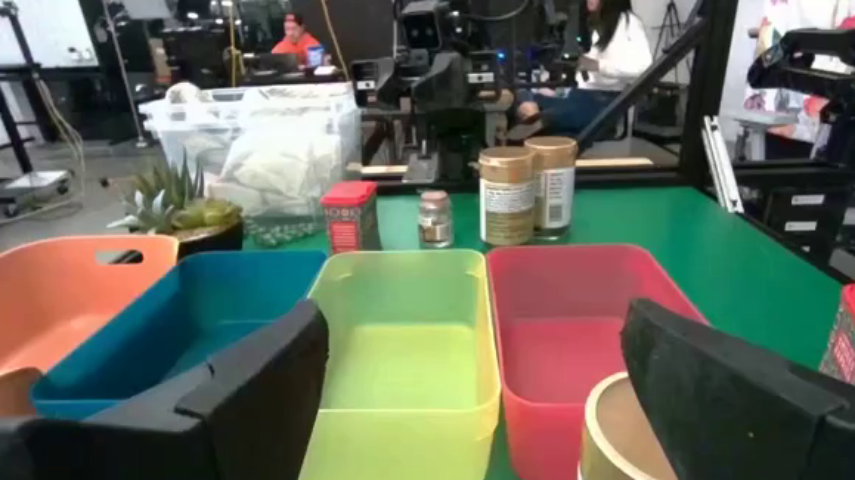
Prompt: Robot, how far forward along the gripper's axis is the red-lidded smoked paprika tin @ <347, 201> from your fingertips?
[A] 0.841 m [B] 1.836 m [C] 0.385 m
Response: C

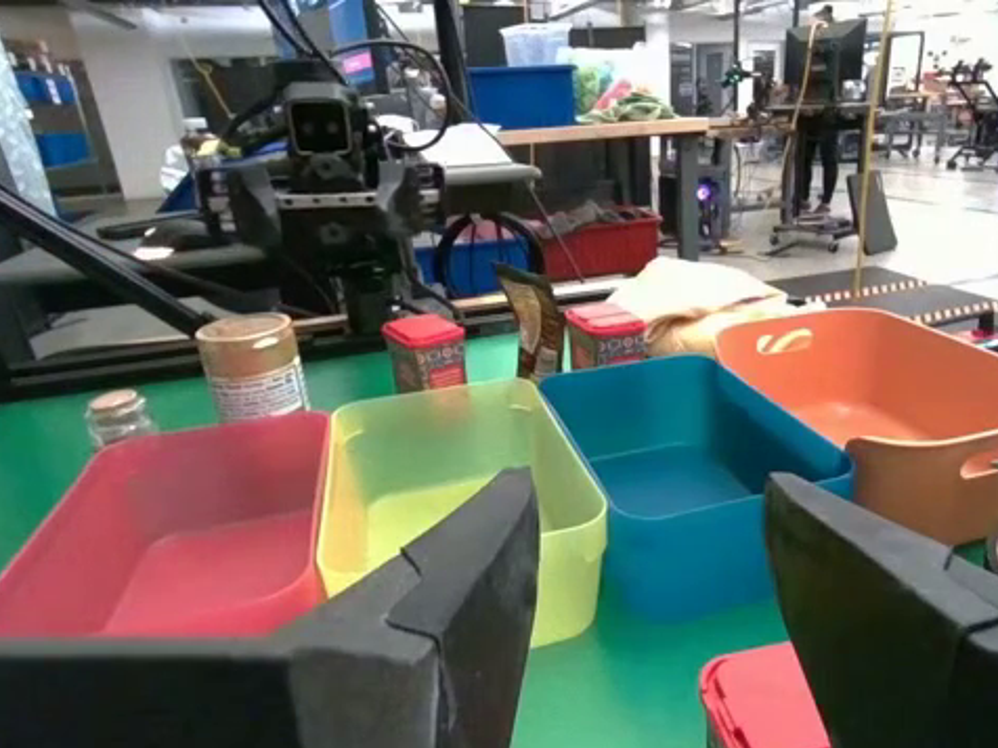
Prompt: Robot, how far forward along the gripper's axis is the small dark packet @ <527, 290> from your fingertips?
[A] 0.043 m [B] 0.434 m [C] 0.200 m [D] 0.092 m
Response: B

